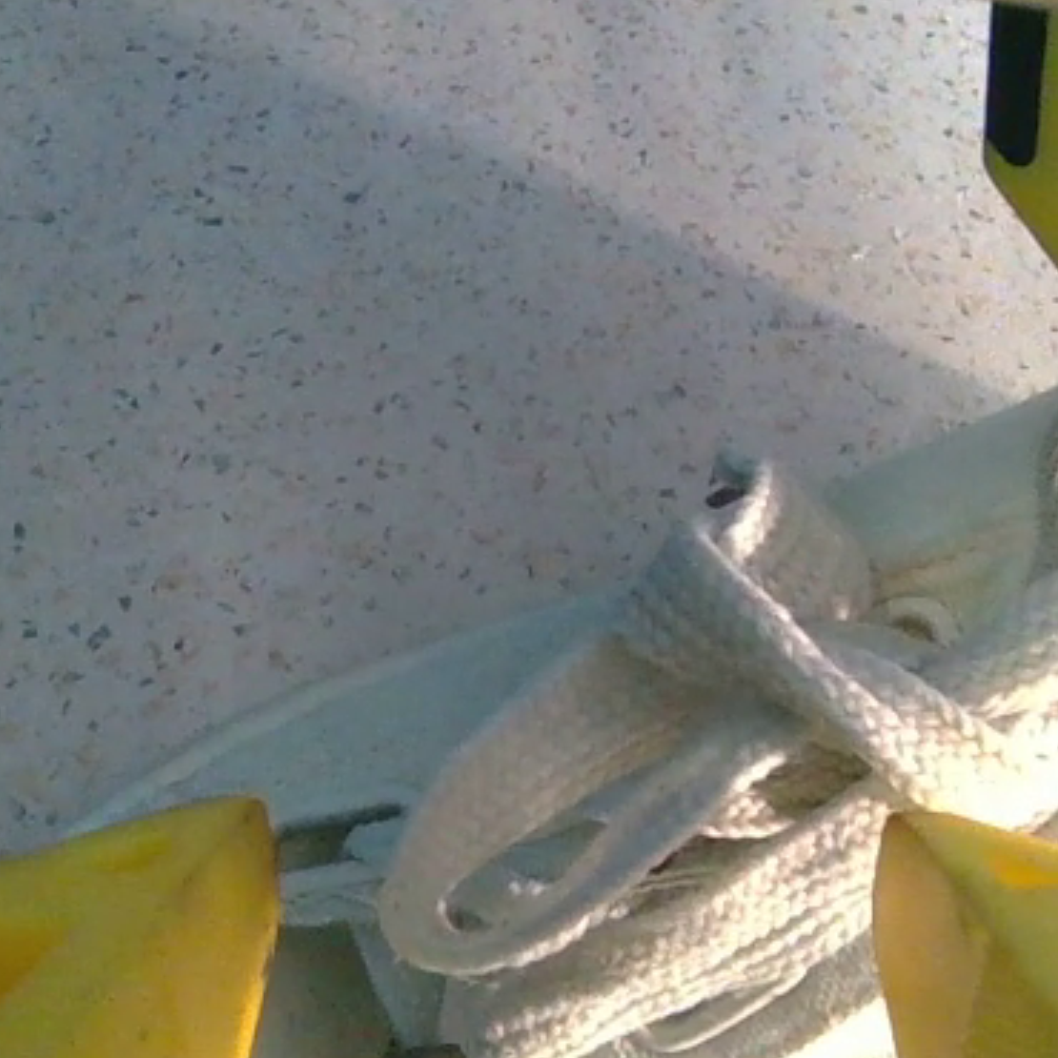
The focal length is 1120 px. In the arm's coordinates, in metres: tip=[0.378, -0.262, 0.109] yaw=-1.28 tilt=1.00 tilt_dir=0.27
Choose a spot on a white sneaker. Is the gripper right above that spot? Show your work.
White sneaker: at (581, 824)
Going straight down, the gripper lands at: (573, 890)
Error right in the picture: about 0.001 m
Error up in the picture: about 0.007 m
Picture right, in the arm's axes = (cos(yaw), sin(yaw)) = (cos(-1.28), sin(-1.28)) = (0.287, -0.958)
Picture up, in the arm's axes = (-sin(yaw), cos(yaw)) = (0.958, 0.287)
Move = error right * picture right + error up * picture up = 0.001 * (0.287, -0.958) + 0.007 * (0.958, 0.287) = (0.007, 0.001) m
Goal = tip + move = (0.378, -0.262) + (0.007, 0.001) = (0.385, -0.261) m
Distance to move = sqrt(0.007^2 + 0.001^2) = 0.007 m
Lined up (within 0.02 m)? 0.007 < 0.02, so yes
